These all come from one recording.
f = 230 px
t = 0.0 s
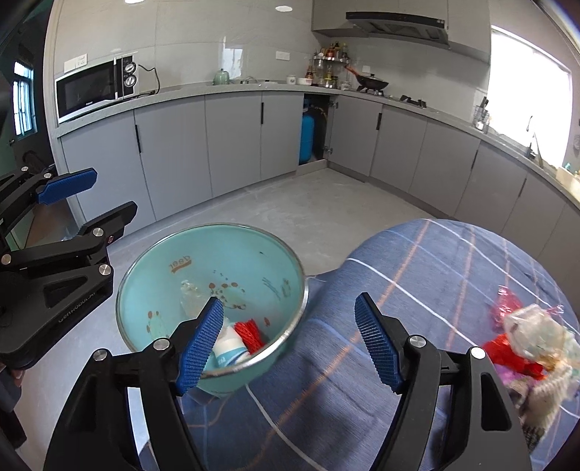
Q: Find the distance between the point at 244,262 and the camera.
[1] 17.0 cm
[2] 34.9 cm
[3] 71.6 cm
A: [2] 34.9 cm
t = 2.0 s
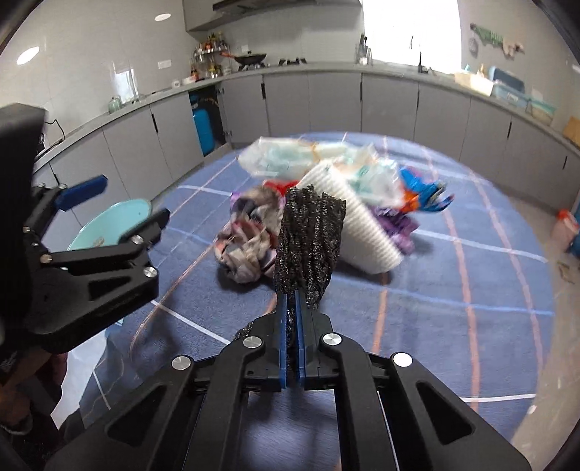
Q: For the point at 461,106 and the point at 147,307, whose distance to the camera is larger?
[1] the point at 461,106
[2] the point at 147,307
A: [1] the point at 461,106
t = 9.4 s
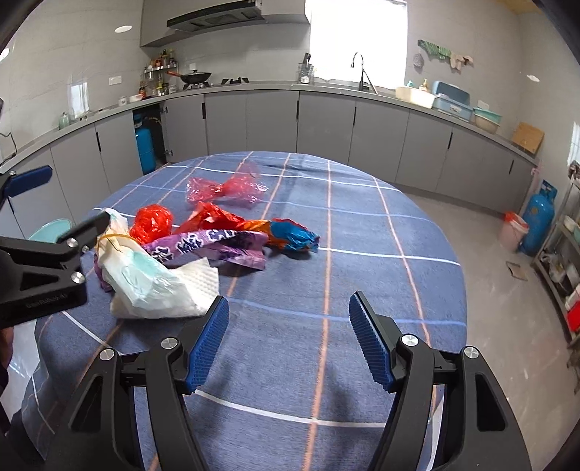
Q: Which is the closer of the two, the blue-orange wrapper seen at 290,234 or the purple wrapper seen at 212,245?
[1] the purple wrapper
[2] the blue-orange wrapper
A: [1] the purple wrapper
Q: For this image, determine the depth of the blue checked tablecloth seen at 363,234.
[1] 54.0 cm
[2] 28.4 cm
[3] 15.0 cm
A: [2] 28.4 cm
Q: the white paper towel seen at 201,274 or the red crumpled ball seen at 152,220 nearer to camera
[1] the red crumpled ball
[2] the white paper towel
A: [2] the white paper towel
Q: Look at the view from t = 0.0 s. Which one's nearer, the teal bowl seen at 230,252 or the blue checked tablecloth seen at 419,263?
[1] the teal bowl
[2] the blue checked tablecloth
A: [2] the blue checked tablecloth
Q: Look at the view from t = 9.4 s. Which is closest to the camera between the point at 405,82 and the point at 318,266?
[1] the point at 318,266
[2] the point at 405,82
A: [1] the point at 318,266
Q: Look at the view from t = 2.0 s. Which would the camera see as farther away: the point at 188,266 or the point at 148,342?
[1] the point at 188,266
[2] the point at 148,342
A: [1] the point at 188,266
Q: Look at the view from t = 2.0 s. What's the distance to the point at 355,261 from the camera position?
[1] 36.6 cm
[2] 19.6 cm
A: [2] 19.6 cm
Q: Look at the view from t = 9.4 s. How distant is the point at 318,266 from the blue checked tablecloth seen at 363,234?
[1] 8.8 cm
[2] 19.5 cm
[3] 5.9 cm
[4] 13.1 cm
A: [1] 8.8 cm
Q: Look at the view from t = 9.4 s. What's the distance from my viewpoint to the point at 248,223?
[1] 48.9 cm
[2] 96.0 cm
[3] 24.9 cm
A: [3] 24.9 cm
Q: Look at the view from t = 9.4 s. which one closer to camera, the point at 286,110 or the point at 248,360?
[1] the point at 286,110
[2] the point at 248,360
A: [2] the point at 248,360
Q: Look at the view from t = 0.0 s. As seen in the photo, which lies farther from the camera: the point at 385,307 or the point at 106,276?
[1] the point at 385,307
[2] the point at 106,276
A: [1] the point at 385,307
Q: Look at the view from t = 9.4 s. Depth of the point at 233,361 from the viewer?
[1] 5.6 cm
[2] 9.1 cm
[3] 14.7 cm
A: [3] 14.7 cm
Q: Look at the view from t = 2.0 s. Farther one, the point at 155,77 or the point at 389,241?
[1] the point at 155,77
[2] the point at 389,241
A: [1] the point at 155,77
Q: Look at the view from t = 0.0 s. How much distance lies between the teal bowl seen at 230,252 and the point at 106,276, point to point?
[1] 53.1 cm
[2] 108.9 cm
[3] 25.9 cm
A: [3] 25.9 cm
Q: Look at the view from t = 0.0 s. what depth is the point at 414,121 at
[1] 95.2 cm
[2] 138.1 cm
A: [2] 138.1 cm
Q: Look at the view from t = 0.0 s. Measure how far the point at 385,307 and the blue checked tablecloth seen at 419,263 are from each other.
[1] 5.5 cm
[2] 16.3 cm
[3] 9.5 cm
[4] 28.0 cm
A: [3] 9.5 cm
